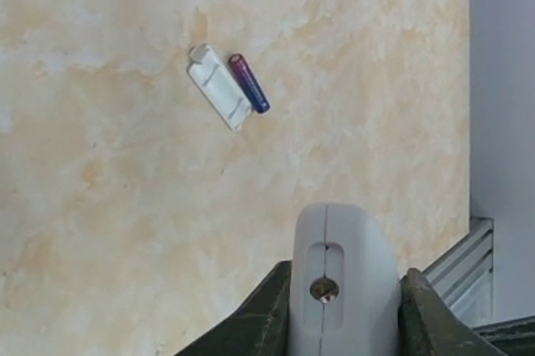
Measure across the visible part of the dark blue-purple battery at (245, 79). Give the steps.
Real size ≈ 4.4 cm
Opposite edges: (232, 54), (264, 113)
Apparent size = √((264 − 232)² + (113 − 54)²) = 67 px
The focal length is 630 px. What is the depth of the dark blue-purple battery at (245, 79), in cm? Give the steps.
Depth = focal length × real size / apparent size = 630 × 4.4 / 67 = 41.4 cm
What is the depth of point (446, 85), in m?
0.685
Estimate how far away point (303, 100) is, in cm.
46.8
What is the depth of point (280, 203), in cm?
46.0
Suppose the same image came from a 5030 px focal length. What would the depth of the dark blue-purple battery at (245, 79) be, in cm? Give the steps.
Depth = focal length × real size / apparent size = 5030 × 4.4 / 67 = 330.3 cm
